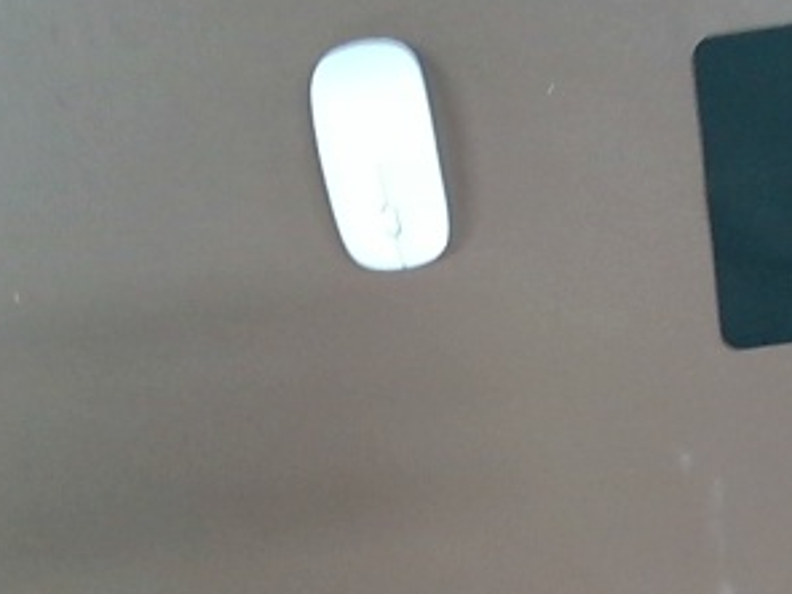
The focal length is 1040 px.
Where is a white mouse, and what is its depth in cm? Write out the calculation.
Pixel: (375, 137)
Edges: (357, 40), (400, 269)
Span in the image = √((400 − 357)² + (269 − 40)²) = 233 px
Physical span ≈ 11.4 cm
Depth = focal length × physical span / span in the image = 1040 × 11.4 / 233 = 50.9 cm
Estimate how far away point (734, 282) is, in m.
0.548
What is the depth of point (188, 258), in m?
0.551
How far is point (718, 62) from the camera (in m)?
0.512
